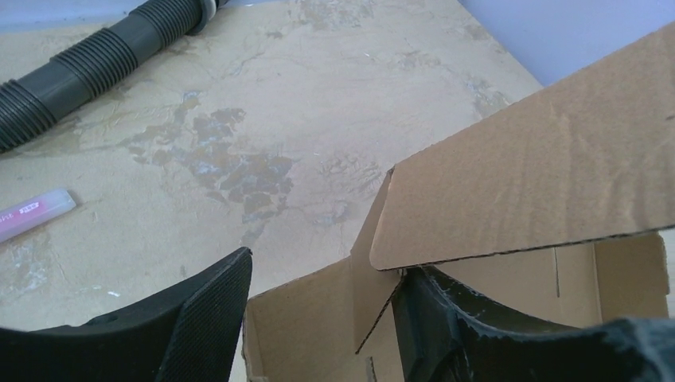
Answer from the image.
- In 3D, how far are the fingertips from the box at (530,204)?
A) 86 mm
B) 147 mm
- A
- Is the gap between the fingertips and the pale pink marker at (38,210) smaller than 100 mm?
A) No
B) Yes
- A
